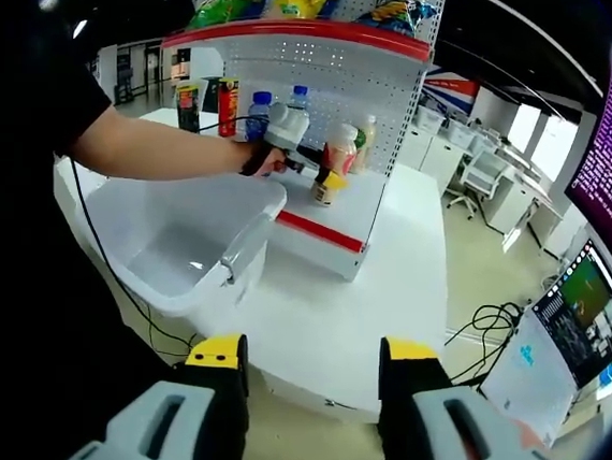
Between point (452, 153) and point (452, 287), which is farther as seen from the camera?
point (452, 153)

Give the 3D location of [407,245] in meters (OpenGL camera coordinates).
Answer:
(0.329, -0.051, -0.682)

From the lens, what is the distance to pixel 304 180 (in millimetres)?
567

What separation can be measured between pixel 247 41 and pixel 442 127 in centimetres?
260.1

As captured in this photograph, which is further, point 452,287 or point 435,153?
point 435,153

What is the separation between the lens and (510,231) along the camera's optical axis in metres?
2.120

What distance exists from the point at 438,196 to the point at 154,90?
7.396 meters

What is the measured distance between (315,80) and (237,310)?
26.61 inches

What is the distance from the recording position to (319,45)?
512 millimetres

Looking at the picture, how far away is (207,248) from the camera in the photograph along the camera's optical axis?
0.560 metres

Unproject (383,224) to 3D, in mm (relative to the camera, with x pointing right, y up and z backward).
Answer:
(266, 20, -744)

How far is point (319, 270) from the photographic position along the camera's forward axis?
1.876ft

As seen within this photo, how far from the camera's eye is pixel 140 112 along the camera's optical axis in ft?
11.981

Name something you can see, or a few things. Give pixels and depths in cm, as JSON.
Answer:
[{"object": "bottle", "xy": [338, 151], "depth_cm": 40.3}, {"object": "white shopping basket", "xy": [244, 236], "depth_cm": 30.3}, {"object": "counter shelf", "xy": [366, 201], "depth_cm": 53.4}]

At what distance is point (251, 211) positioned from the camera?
0.476 meters

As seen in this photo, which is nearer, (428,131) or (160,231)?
(160,231)

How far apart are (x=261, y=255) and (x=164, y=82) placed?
717.4 centimetres

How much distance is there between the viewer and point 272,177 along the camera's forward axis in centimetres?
55.3
